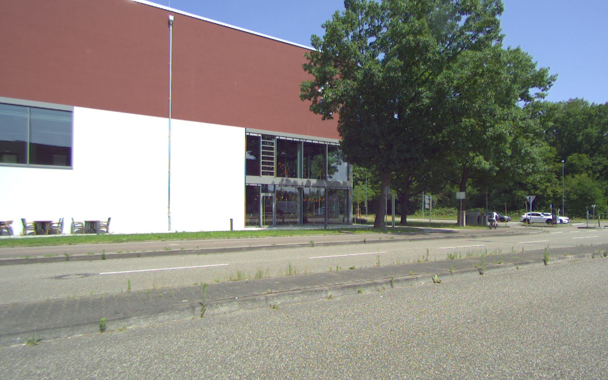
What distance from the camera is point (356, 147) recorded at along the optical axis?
27.0 metres

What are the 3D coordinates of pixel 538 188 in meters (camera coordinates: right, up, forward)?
(45.08, 0.20, 67.60)

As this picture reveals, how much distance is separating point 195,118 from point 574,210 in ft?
232

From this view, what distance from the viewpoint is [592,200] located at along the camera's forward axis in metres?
63.3

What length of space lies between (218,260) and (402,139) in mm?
15832

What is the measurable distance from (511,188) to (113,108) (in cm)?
7111

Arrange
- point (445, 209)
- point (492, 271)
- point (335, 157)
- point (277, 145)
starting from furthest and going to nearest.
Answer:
point (445, 209) > point (335, 157) > point (277, 145) > point (492, 271)

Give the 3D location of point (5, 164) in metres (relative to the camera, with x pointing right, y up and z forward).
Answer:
(-16.23, 1.32, 19.12)

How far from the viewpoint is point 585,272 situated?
7.56m

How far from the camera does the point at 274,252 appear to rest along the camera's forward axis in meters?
11.8

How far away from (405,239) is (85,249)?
1387 cm

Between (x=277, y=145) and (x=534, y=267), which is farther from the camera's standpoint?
(x=277, y=145)

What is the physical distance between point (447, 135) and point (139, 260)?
19034 millimetres

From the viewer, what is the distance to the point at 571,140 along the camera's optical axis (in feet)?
249

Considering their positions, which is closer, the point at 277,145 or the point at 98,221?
the point at 98,221

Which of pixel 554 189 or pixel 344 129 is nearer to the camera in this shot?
pixel 344 129

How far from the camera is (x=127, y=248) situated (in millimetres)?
12100

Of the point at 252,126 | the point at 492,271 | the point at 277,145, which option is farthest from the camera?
the point at 277,145

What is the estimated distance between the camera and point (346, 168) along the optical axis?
104 feet

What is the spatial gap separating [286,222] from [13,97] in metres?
18.5

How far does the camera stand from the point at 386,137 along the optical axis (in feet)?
71.5

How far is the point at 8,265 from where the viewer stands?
31.7ft

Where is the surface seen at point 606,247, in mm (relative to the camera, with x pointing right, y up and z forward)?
(9313, -1711, 10758)
